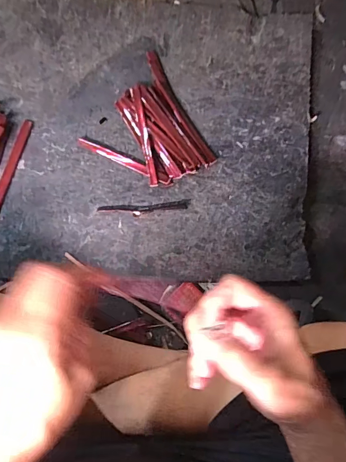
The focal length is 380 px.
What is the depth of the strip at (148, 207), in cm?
55.3
